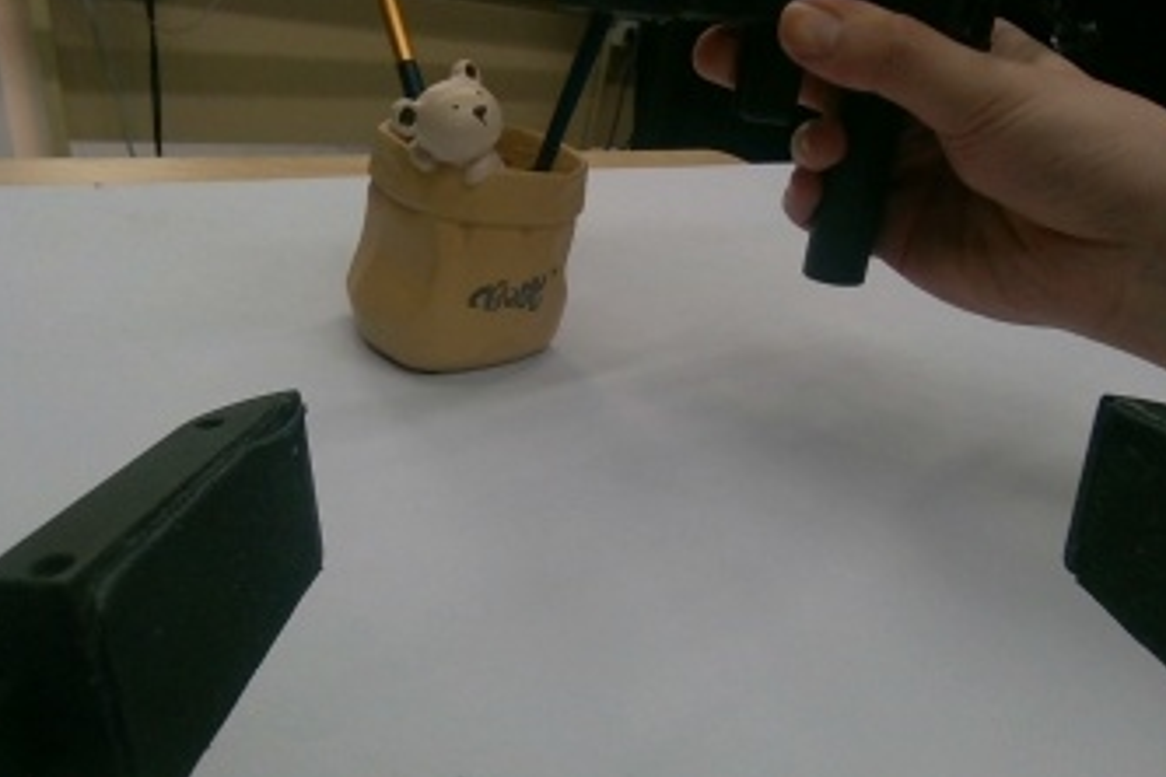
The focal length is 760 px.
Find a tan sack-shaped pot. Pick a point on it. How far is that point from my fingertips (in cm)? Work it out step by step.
Where the fingertips would meet: pixel (679, 423), depth ≈ 11.2 cm
Tan sack-shaped pot: pixel (456, 285), depth ≈ 26.4 cm
Ahead = object depth - fingertip depth = 26.4 - 11.2 = 15.2 cm
Right of the fingertips ≈ -6.4 cm
Down from the fingertips ≈ -4.5 cm
Straight-line distance = √(ahead² + right² + down²) = √(15.2² + (-6.4)² + (-4.5)²) = 17.1 cm
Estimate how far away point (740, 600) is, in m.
0.22
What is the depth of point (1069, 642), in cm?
23.3
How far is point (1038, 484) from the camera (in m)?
0.31
